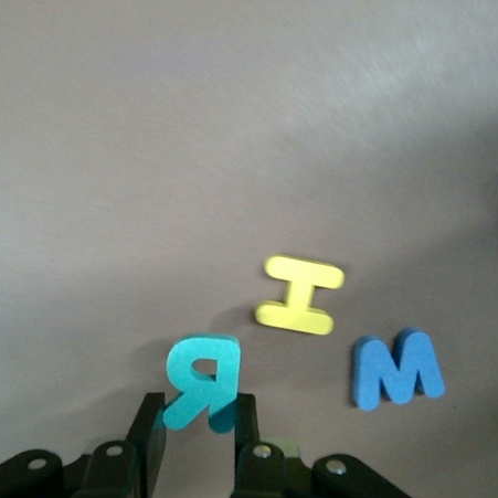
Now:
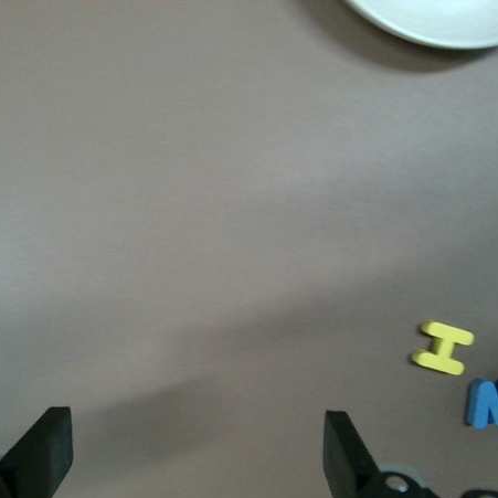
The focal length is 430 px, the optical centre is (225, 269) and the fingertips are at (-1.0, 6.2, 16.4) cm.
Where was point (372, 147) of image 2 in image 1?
out of view
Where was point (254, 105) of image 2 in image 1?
out of view
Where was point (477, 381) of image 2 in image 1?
[361, 342]
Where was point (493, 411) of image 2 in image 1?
[386, 383]
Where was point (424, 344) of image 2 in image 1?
[269, 292]
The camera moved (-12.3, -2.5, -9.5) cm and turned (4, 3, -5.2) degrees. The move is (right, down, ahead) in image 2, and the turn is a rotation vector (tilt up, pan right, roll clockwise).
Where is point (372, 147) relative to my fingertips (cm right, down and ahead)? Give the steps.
In image 1: out of view, so can't triangulate
Depth: about 26.9 cm
Right of the camera = (x - centre x) * depth / focal length = (372 - 225) * 26.9 / 430 = 9.2 cm
Down from the camera = (y - centre y) * depth / focal length = (147 - 269) * 26.9 / 430 = -7.6 cm
From the fingertips = (right, down, depth) - fingertips = (9.2, -7.6, 26.9) - (-1.0, 6.2, 16.4) = (10.2, -13.8, 10.5) cm
Would the fingertips close on that exact spot? no
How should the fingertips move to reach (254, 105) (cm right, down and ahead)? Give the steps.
In image 1: out of view, so can't triangulate
Depth: about 26.0 cm
Right of the camera = (x - centre x) * depth / focal length = (254 - 225) * 26.0 / 430 = 1.8 cm
Down from the camera = (y - centre y) * depth / focal length = (105 - 269) * 26.0 / 430 = -9.9 cm
From the fingertips = (right, down, depth) - fingertips = (1.8, -9.9, 26.0) - (-1.0, 6.2, 16.4) = (2.8, -16.1, 9.6) cm
Would the fingertips close on that exact spot? no
